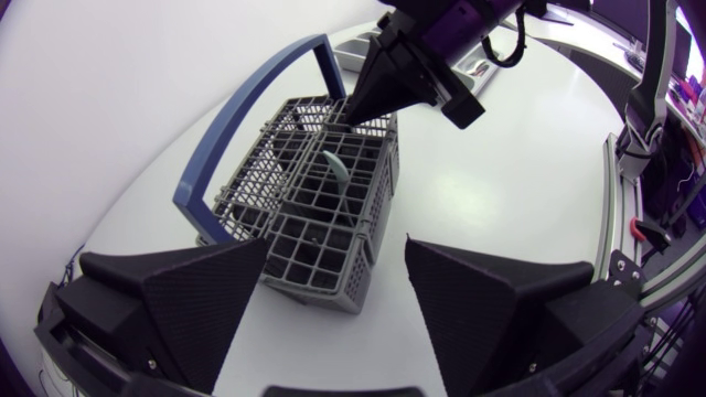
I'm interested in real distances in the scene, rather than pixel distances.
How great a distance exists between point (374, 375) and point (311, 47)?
12.83 inches

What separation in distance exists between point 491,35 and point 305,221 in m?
0.852

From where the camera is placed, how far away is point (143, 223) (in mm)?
402

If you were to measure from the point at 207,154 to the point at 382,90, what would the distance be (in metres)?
0.135

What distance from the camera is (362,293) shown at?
226 mm

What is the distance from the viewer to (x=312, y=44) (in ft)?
0.656

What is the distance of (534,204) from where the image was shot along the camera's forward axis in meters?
0.273

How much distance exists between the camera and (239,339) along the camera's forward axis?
24.5 centimetres

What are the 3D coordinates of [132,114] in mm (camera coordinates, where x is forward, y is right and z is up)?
(447, -526, 165)

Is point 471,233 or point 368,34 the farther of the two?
point 368,34

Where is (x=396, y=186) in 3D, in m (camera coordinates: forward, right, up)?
(0.341, 0.075, -0.010)

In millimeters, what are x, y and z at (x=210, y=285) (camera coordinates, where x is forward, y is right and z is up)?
(61, -39, -31)

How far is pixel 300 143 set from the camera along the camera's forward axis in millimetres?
254

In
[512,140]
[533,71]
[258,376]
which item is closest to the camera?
[258,376]

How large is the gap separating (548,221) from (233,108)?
1.247ft

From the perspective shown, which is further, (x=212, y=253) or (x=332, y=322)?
(x=332, y=322)

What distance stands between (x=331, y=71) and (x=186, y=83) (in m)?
0.505

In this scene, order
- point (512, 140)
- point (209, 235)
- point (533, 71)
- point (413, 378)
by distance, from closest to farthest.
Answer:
point (209, 235) < point (413, 378) < point (512, 140) < point (533, 71)

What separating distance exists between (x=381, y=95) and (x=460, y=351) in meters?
0.180

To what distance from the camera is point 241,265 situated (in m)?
0.081

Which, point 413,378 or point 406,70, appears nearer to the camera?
point 406,70

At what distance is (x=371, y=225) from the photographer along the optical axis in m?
0.205

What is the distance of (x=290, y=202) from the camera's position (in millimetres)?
208
